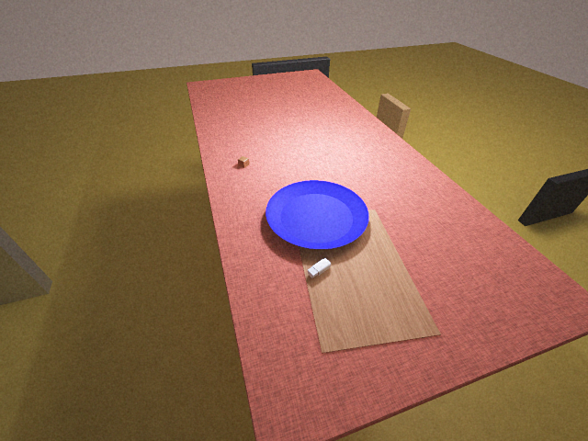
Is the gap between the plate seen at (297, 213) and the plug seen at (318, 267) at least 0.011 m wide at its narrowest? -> Yes.
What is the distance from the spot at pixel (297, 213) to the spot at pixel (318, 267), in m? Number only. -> 0.206
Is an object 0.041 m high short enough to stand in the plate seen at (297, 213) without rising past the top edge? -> No.
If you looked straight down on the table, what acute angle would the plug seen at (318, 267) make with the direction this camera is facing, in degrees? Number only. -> 50
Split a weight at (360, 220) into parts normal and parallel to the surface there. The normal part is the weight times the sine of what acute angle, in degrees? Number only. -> 61
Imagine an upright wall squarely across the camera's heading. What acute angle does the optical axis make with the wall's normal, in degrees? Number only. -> 44
